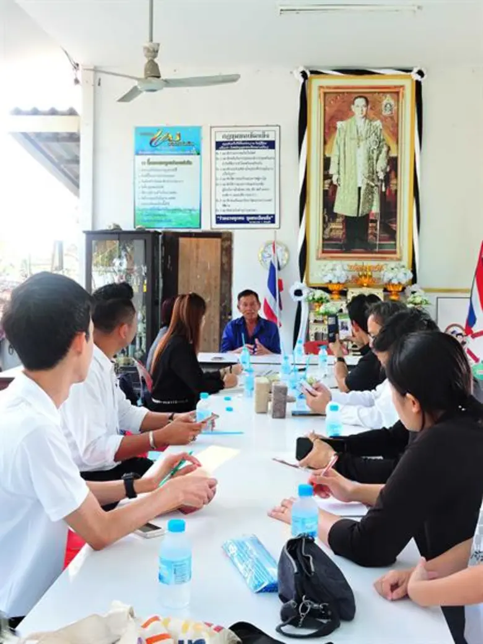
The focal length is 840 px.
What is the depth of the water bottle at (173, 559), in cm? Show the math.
Edges: (176, 518), (173, 610)
Physical size across the line of sight ≈ 17.0 cm
Apparent size = √((176 - 173)² + (610 - 518)²) = 92 px
Distance = focal length · physical size / apparent size = 840 · 17.0 / 92 = 155.2 cm
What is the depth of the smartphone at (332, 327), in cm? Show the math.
Edges: (332, 314), (333, 342)
Physical size across the line of sight ≈ 14.7 cm
Apparent size = √((333 - 332)² + (342 - 314)²) = 28 px
Distance = focal length · physical size / apparent size = 840 · 14.7 / 28 = 441.0 cm
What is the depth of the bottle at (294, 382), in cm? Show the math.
Edges: (294, 366), (293, 397)
Physical size across the line of sight ≈ 15.3 cm
Apparent size = √((294 - 293)² + (397 - 366)²) = 31 px
Distance = focal length · physical size / apparent size = 840 · 15.3 / 31 = 414.6 cm
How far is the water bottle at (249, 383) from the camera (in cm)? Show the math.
Edges: (249, 367), (249, 396)
Physical size across the line of sight ≈ 14.4 cm
Apparent size = 396 - 367 = 29 px
Distance = focal length · physical size / apparent size = 840 · 14.4 / 29 = 417.1 cm
